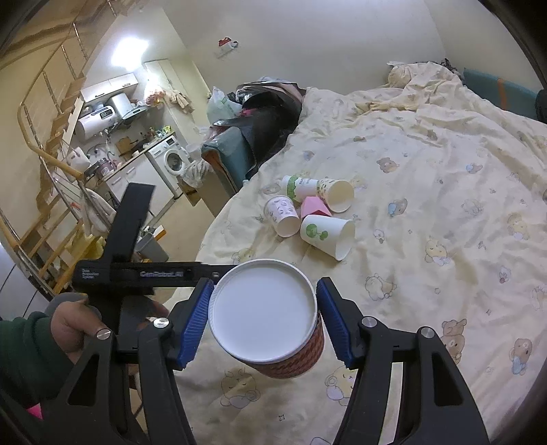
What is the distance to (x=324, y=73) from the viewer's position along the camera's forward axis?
48.64 inches

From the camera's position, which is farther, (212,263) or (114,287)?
(212,263)

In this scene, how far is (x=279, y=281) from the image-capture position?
11.0 cm

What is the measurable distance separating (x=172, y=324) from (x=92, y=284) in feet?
0.357

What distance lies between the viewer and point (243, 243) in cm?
46.8

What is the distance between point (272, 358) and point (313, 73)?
174.6cm

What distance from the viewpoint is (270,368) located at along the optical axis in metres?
0.096

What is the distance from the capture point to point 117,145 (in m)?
2.313

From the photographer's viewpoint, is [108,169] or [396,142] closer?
[396,142]

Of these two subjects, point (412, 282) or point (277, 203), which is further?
point (277, 203)

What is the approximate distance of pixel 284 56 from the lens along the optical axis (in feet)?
4.014

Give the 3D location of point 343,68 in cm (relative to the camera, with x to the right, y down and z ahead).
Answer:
(58.9, -119.0, 116.2)

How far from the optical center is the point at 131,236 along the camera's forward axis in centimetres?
15.4

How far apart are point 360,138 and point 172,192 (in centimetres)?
262.4

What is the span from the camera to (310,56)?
117.5 cm

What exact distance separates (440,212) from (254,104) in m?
1.179

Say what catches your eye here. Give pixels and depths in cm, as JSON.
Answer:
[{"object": "white lid", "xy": [262, 309], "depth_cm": 10.2}]

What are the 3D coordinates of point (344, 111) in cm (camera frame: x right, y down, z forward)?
(42.8, -63.1, 95.8)
